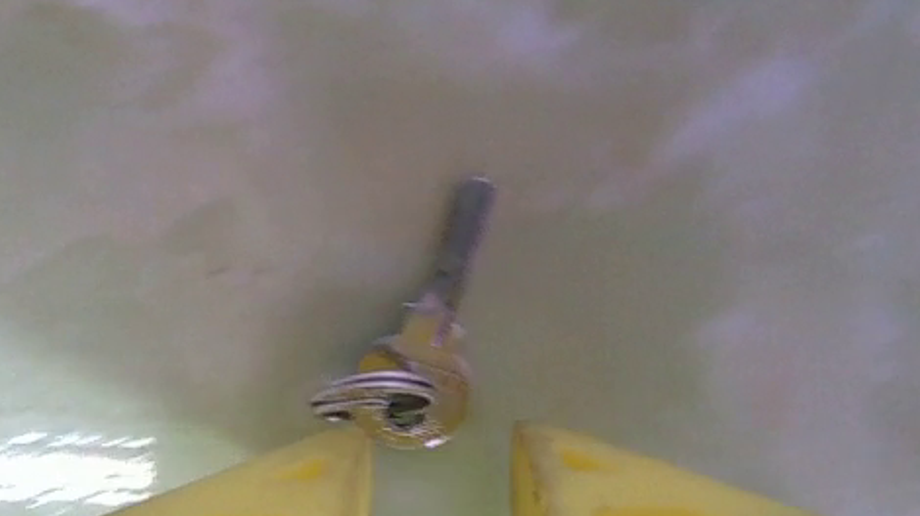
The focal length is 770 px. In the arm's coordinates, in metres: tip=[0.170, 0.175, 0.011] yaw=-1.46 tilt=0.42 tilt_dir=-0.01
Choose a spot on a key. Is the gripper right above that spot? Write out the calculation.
Key: at (429, 346)
Going straight down, the gripper lands at: (441, 451)
Error right in the picture ≈ -0.002 m
Error up in the picture ≈ 0.013 m
Picture right, in the arm's axes = (cos(yaw), sin(yaw)) = (cos(-1.46), sin(-1.46)) = (0.111, -0.994)
Picture up, in the arm's axes = (-sin(yaw), cos(yaw)) = (0.994, 0.111)
Move = error right × picture right + error up × picture up = -0.002 × (0.111, -0.994) + 0.013 × (0.994, 0.111) = (0.013, 0.003) m
Goal = tip + move = (0.170, 0.175) + (0.013, 0.003) = (0.183, 0.178) m
Distance to move = √(0.013² + 0.003²) = 0.013 m
Lined up (within 0.02 m)? 0.013 < 0.02, so yes
